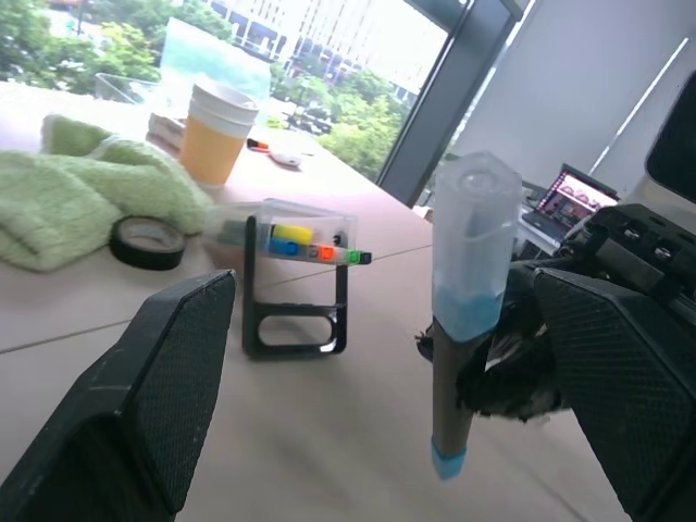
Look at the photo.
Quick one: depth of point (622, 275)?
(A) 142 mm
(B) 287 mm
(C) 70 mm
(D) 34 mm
A
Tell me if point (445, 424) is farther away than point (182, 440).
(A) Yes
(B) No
A
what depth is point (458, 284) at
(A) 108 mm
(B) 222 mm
A
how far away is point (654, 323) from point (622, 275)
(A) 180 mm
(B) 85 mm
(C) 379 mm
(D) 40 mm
B
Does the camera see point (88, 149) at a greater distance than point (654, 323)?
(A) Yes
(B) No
A
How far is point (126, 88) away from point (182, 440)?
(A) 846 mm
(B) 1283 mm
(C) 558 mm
C
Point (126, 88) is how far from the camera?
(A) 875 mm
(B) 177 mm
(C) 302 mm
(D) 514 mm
D
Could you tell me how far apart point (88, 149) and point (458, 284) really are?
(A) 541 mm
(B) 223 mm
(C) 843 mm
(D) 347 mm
D
